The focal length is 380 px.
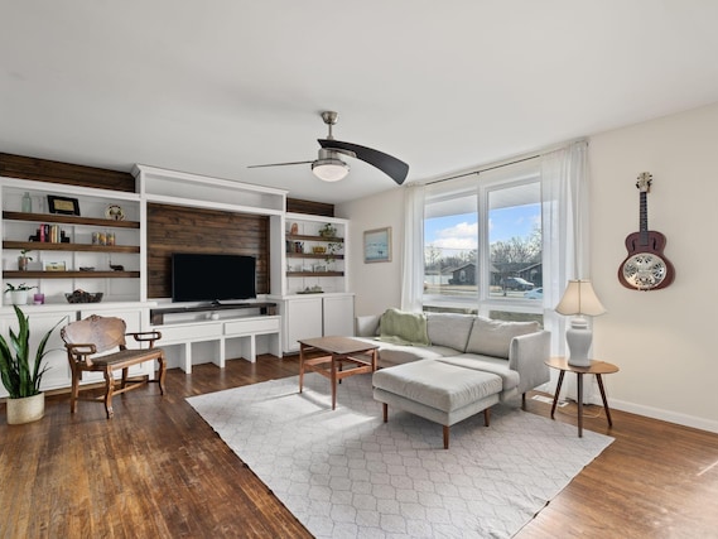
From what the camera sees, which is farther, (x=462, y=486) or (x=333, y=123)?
(x=333, y=123)

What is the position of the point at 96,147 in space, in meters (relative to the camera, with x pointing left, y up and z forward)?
(2.73, 1.27, 3.95)

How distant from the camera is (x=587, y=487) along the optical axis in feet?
7.39

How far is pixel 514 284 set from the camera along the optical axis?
4.43 meters

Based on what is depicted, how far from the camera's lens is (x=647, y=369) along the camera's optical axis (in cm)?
334

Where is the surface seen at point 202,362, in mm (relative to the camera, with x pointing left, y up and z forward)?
(2247, -1342, 5450)

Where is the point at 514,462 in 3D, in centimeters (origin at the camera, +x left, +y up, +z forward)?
(-106, -131, 256)

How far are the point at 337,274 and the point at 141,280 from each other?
3.10 metres

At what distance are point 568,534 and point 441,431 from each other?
4.14 ft

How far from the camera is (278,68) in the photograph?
8.05ft

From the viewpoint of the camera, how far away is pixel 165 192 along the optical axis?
519 centimetres

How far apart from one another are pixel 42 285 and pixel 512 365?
203 inches

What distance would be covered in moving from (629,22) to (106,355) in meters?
5.08

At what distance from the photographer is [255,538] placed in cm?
187

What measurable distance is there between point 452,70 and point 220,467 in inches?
120

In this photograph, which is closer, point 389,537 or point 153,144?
point 389,537

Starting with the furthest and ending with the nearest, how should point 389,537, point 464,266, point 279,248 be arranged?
point 279,248 → point 464,266 → point 389,537

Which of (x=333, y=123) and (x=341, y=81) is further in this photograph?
(x=333, y=123)

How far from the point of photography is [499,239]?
4.60 metres

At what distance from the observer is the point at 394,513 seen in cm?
205

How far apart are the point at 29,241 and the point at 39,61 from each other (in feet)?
8.49

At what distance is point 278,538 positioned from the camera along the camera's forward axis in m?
1.86

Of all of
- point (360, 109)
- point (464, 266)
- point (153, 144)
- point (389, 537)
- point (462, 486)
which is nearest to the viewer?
point (389, 537)
